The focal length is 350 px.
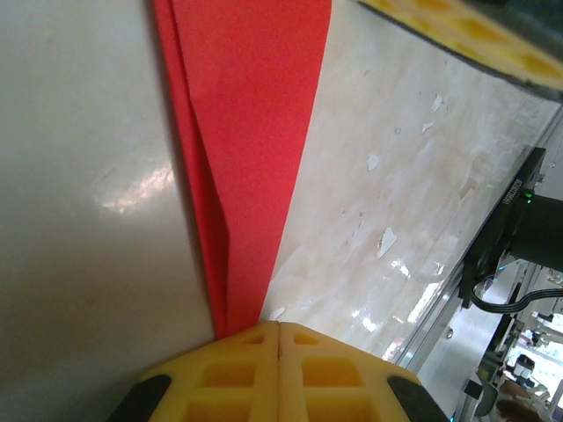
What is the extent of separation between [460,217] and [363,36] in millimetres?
169

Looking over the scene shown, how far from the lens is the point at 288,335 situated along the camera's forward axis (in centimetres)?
8.1

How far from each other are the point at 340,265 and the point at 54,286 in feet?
0.28

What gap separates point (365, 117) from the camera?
0.321 feet

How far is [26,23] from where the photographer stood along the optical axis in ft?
0.13

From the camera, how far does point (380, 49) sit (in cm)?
9.3

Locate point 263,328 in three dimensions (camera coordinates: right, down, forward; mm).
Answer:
(-3, 28, 85)

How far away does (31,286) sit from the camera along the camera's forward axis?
0.05 m

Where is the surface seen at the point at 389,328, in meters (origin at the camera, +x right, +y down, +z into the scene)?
(0.058, 0.059, 0.177)

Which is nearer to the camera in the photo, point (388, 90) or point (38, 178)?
point (38, 178)

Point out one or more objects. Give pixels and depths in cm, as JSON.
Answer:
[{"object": "red paper", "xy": [255, 114], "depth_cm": 6.5}, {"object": "glossy marbled table", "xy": [80, 265], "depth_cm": 5.2}]

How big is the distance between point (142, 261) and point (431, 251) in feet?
0.56

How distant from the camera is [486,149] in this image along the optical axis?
0.693 ft

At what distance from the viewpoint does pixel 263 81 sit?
0.209 feet

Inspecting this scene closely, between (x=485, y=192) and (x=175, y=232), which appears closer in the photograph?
(x=175, y=232)

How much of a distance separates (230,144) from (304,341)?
0.05 m

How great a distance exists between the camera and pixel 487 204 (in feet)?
0.89

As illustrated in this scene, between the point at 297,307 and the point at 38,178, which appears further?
the point at 297,307
